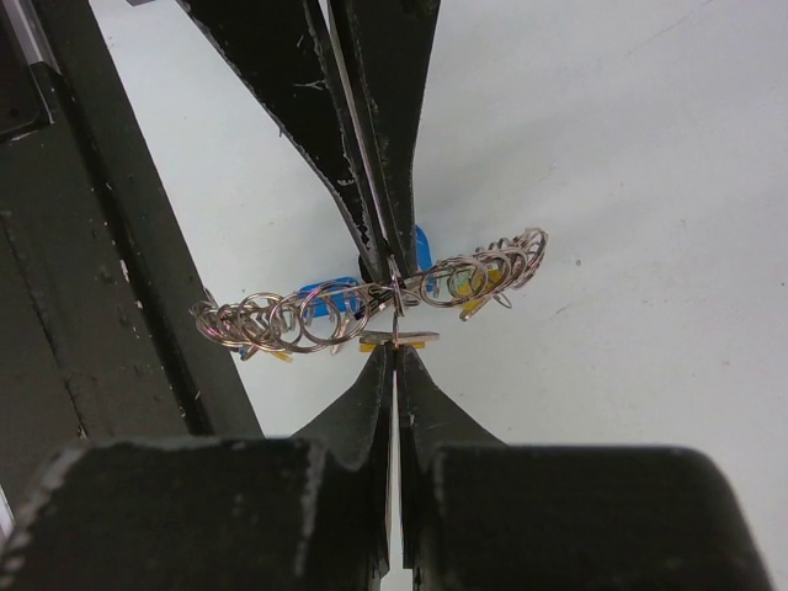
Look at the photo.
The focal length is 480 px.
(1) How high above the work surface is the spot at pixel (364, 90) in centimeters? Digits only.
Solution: 24
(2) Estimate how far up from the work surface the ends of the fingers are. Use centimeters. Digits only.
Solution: 18
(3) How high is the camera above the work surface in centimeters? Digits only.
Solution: 33
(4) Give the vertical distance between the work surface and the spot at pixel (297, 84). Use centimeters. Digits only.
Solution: 24
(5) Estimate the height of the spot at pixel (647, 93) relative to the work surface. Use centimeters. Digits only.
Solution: 0
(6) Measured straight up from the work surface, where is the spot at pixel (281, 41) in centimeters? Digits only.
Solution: 25
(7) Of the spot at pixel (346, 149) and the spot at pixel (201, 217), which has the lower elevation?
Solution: spot at pixel (201, 217)
